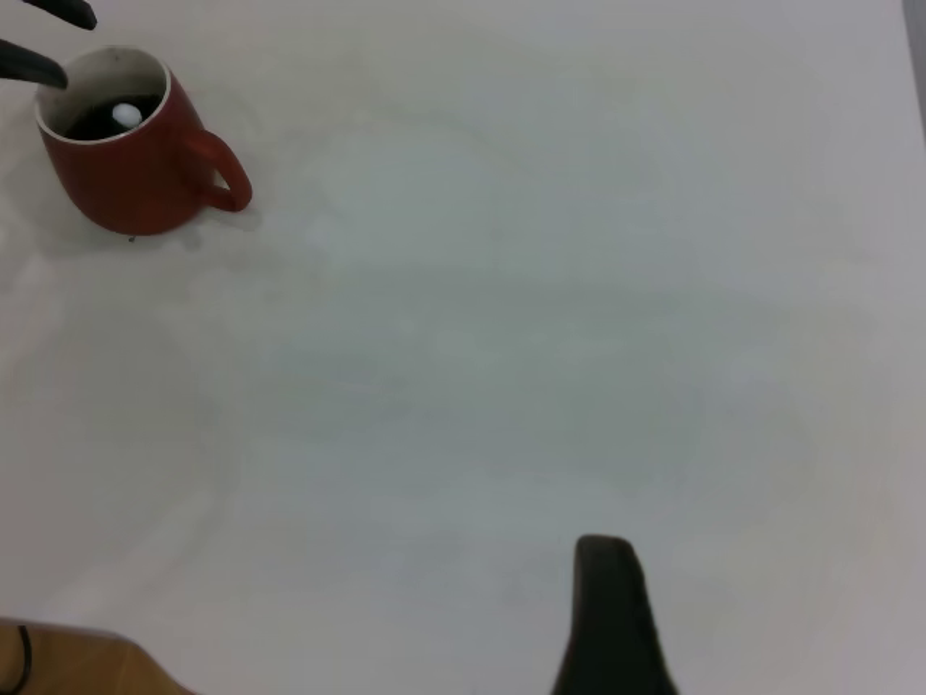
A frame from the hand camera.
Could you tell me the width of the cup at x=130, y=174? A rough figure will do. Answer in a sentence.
Width-wise, the cup at x=130, y=174 comes in at 10 cm.
